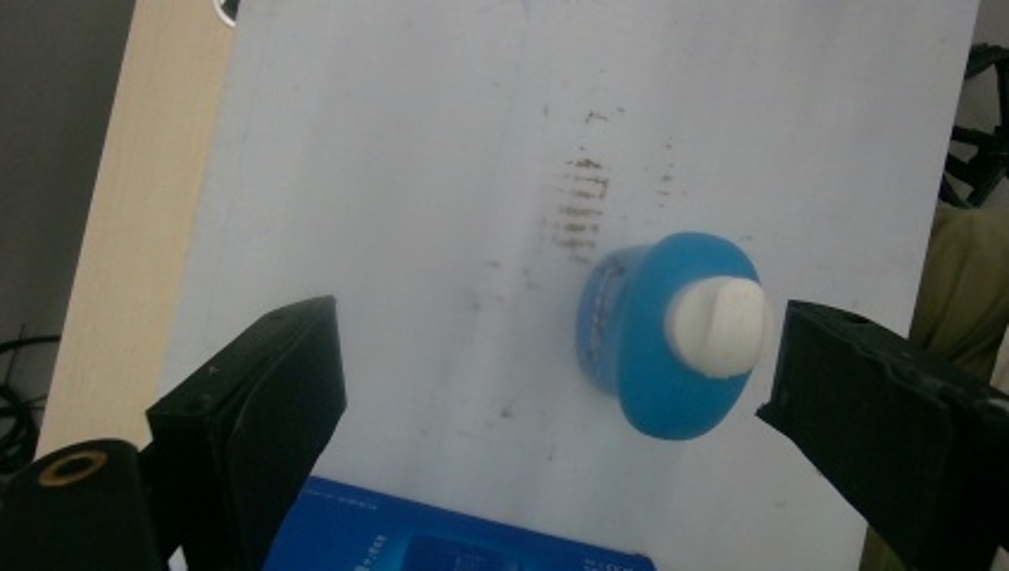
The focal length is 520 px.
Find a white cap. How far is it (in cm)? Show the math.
Position in the image: (719, 327)
Edges: (718, 277), (718, 377)
Apparent size = 377 - 277 = 100 px
Actual size ≈ 3.3 cm
Depth = focal length * actual size / apparent size = 520 * 3.3 / 100 = 17.2 cm
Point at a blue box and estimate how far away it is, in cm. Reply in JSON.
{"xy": [355, 529], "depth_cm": 30.1}
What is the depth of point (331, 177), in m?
0.363
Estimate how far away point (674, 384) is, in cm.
18.3
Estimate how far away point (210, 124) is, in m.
0.385
